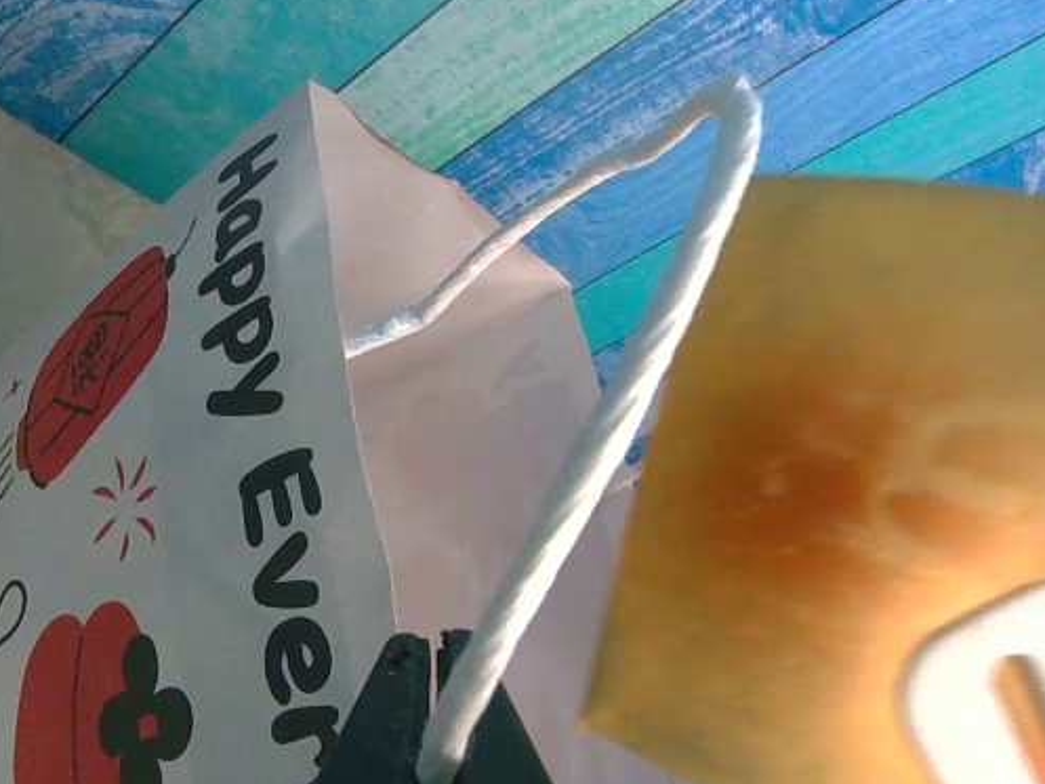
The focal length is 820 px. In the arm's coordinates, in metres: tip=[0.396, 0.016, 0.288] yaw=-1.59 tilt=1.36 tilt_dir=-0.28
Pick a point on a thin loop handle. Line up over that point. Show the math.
Thin loop handle: at (480, 650)
Spot straight below the gripper: left of the image
Offset right in the image ~ -0.015 m (measured parallel to the ground, though from here the point appears right of the landing spot)
Offset up in the image ~ -0.008 m
Image right, in the arm's axes = (cos(yaw), sin(yaw)) = (cos(-1.59), sin(-1.59)) = (-0.019, -1.000)
Image up, in the arm's axes = (-sin(yaw), cos(yaw)) = (1.000, -0.019)
Move = offset right * image right + offset up * image up = -0.015 * (-0.019, -1.000) + (-0.008) * (1.000, -0.019) = (-0.008, 0.015) m
Goal = tip + move = (0.396, 0.016) + (-0.008, 0.015) = (0.388, 0.031) m
Distance to move = sqrt((-0.008)**2 + 0.015**2) = 0.017 m
Lined up to begin with (within 0.02 m)? 0.017 < 0.02, so yes
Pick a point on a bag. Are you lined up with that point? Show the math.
Bag: at (101, 619)
Spot straight below the gripper: left of the image
Offset right in the image ~ 0.001 m
Offset up in the image ~ 0.037 m
Image right, in the arm's axes = (cos(yaw), sin(yaw)) = (cos(-1.59), sin(-1.59)) = (-0.019, -1.000)
Image up, in the arm's axes = (-sin(yaw), cos(yaw)) = (1.000, -0.019)
Move = offset right * image right + offset up * image up = 0.001 * (-0.019, -1.000) + 0.037 * (1.000, -0.019) = (0.037, -0.002) m
Goal = tip + move = (0.396, 0.016) + (0.037, -0.002) = (0.433, 0.014) m
Distance to move = sqrt(0.037**2 + (-0.002)**2) = 0.037 m
Lined up (within 0.02 m)? 0.037 >= 0.02, so no
